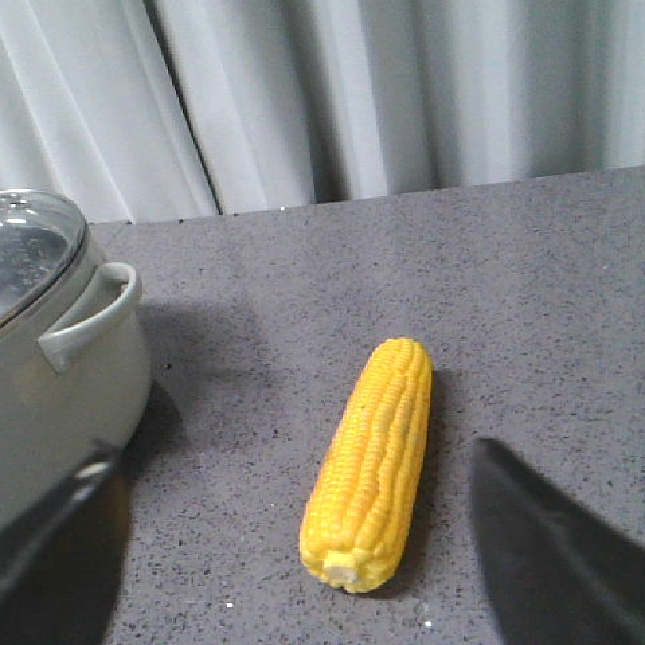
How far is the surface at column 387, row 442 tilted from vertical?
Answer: ~63 degrees
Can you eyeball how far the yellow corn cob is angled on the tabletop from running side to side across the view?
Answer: ~71 degrees
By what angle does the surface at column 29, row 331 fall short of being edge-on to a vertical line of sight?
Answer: ~10 degrees
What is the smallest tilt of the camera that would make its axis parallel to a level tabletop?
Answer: ~35 degrees
